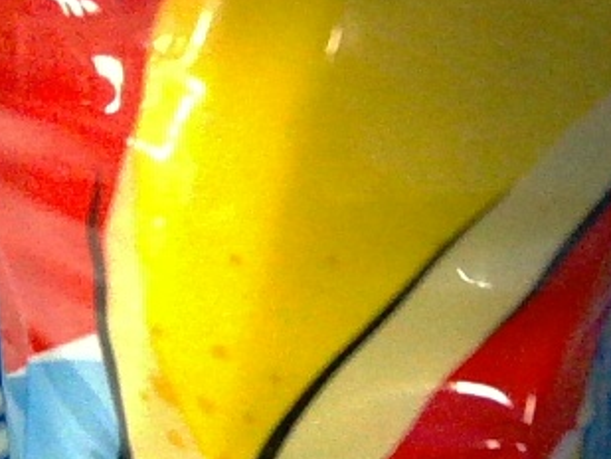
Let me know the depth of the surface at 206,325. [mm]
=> Depth: 62 mm.
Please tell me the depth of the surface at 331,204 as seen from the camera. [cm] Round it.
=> That's 6 cm.
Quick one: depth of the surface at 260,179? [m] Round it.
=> That's 0.06 m.
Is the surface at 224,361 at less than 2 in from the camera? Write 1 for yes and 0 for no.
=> 0
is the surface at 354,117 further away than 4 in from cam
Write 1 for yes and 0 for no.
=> 0
